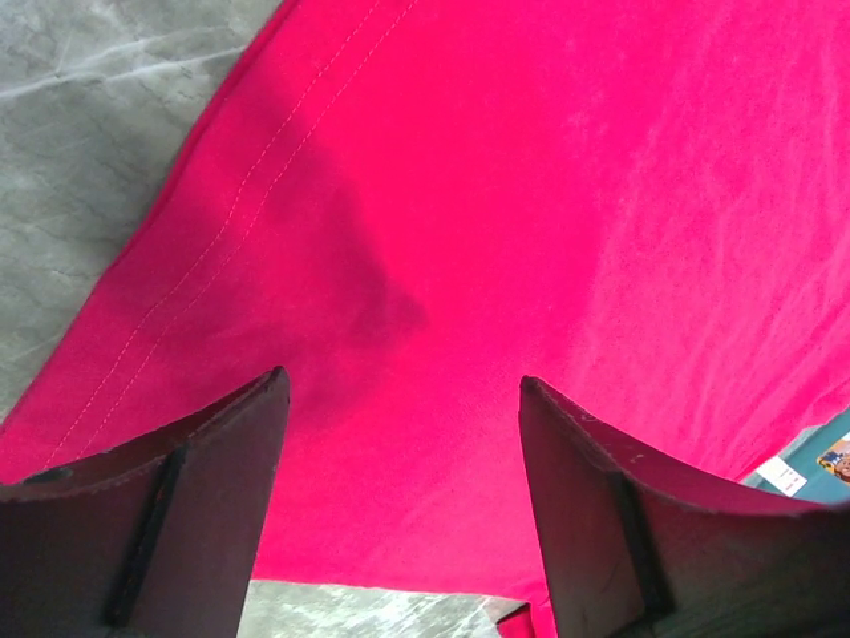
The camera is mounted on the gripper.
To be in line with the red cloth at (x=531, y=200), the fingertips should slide 4.5 cm right.
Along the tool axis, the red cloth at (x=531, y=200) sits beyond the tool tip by 7.5 cm.
